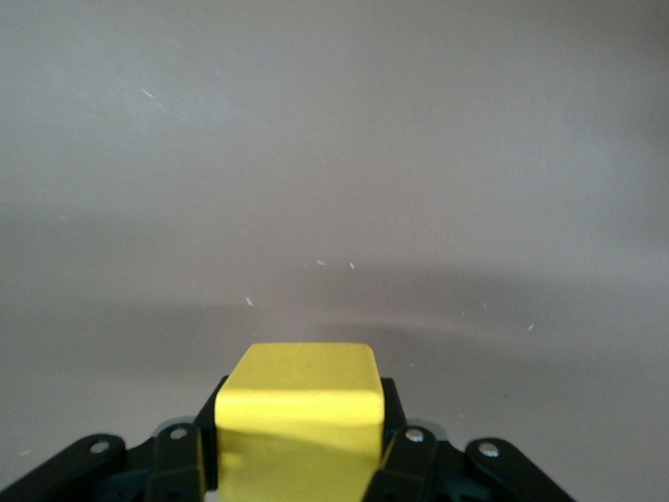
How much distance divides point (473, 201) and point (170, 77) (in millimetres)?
204

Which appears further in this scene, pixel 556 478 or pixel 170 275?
pixel 556 478

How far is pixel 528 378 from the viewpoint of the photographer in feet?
0.932

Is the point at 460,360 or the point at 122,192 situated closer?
the point at 122,192

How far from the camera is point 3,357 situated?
27.0cm

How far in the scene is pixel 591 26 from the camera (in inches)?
9.76

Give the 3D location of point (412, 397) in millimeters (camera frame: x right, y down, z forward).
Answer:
(53, 102, 284)

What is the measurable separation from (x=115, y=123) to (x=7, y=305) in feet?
0.464

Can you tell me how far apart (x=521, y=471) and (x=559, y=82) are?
0.243 metres

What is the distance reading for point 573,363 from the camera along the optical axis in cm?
28.3

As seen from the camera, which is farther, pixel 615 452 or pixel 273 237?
pixel 615 452

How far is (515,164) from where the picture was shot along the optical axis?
26.0 centimetres

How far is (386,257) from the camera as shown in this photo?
0.267m

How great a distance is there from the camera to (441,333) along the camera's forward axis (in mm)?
277

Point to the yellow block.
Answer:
(299, 414)

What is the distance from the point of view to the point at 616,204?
0.872 feet

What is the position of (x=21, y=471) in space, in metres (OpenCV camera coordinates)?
(-0.223, 0.154, 0.284)

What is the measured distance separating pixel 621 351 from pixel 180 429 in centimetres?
29.7
